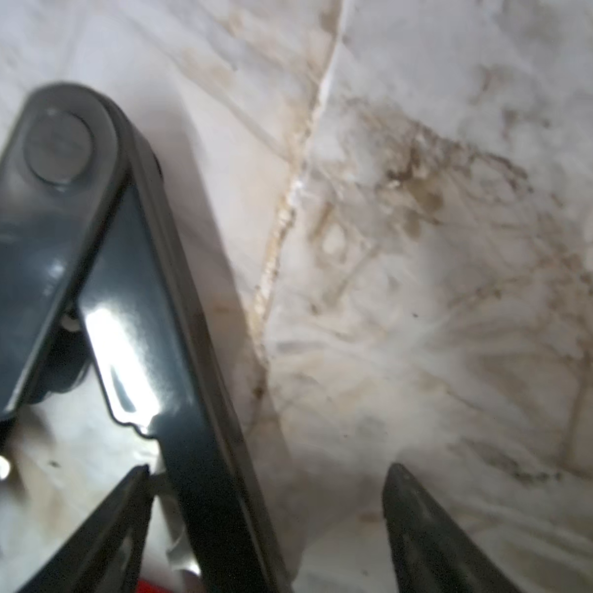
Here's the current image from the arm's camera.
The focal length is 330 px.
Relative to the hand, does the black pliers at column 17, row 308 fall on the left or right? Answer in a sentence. Aligning the TCP with the black pliers at column 17, row 308 requires a shift to the left.
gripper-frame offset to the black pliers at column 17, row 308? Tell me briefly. Shift 0.062 m left, 0.049 m up and 0.007 m forward.
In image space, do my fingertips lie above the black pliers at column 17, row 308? No.
